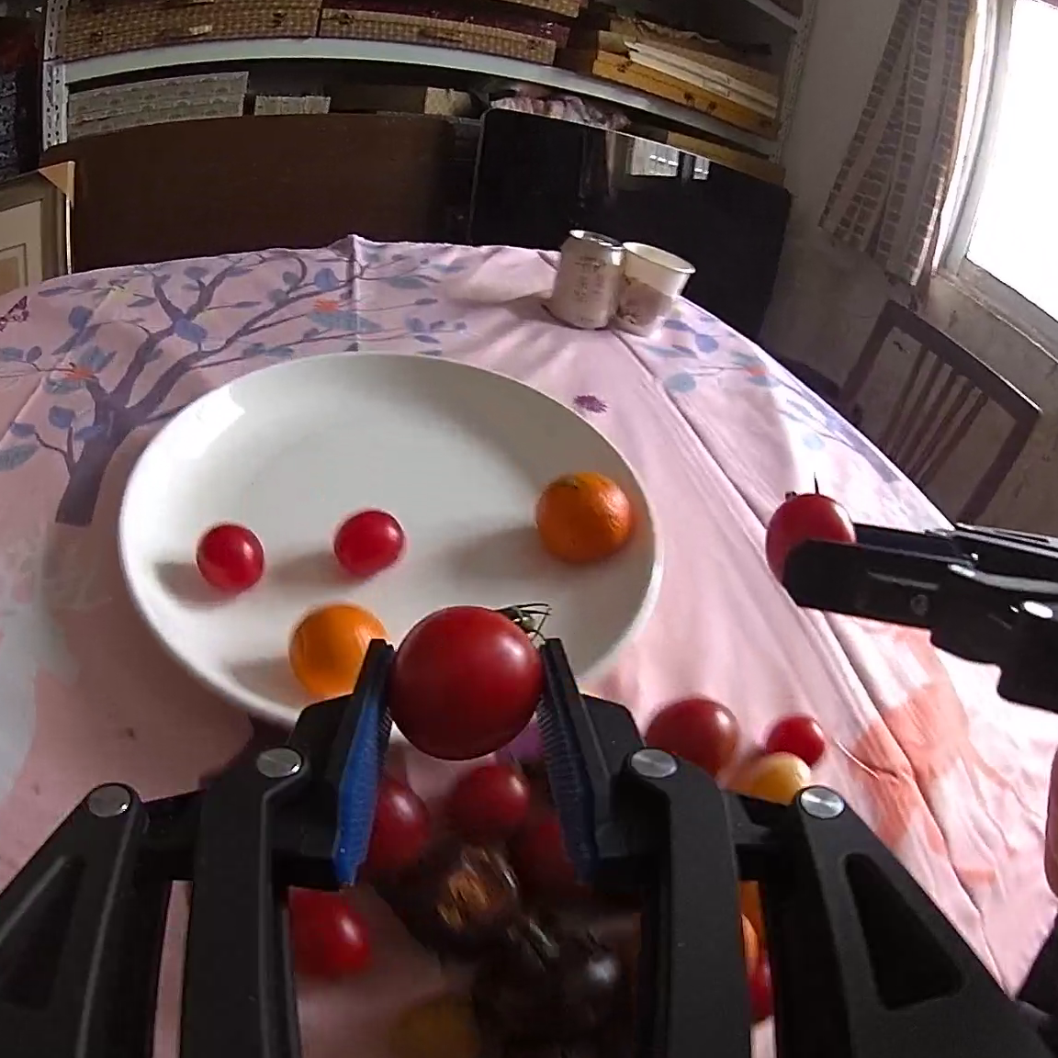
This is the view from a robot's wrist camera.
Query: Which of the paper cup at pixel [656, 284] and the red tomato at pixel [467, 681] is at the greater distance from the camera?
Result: The paper cup is farther.
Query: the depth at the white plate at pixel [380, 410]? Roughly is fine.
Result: Depth: 35 cm.
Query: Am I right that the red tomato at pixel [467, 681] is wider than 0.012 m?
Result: yes
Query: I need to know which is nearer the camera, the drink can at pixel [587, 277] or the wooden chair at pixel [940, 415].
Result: The drink can, I think.
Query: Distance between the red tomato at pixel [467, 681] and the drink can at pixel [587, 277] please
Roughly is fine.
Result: Approximately 49 cm.
